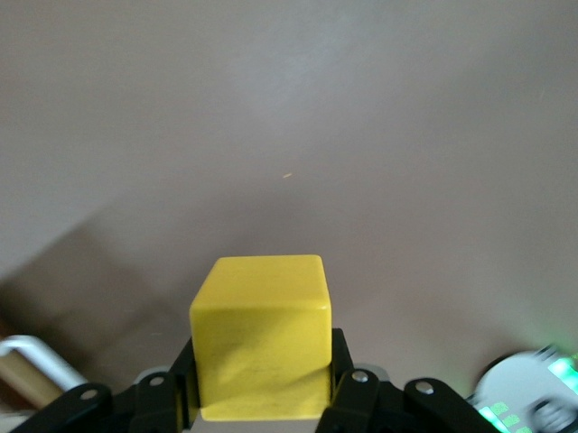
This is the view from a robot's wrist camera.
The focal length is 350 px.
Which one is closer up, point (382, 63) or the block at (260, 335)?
The block at (260, 335)
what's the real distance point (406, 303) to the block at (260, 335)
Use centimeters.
48.6 cm
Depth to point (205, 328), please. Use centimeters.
12.5 cm
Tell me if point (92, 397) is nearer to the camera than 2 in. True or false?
False
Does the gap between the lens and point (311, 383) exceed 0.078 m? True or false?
True
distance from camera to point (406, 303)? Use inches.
22.0 in
